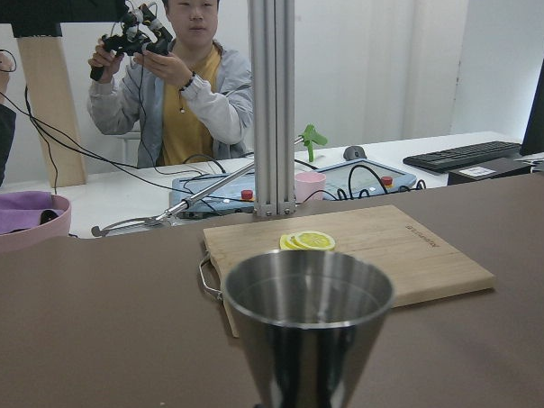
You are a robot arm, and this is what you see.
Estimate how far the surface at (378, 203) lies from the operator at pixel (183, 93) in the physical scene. 0.642 meters
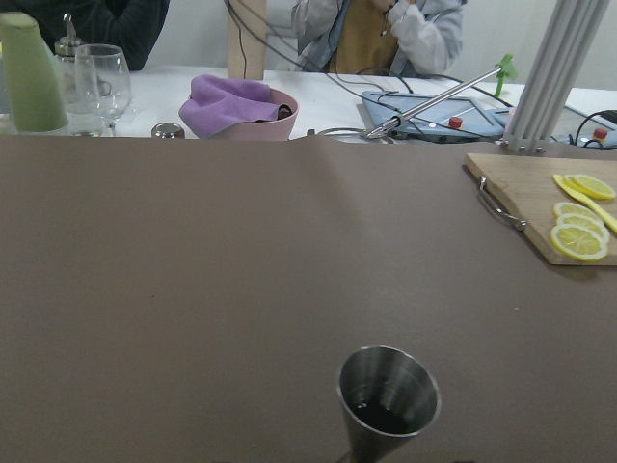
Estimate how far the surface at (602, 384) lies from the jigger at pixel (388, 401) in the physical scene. 0.245 meters
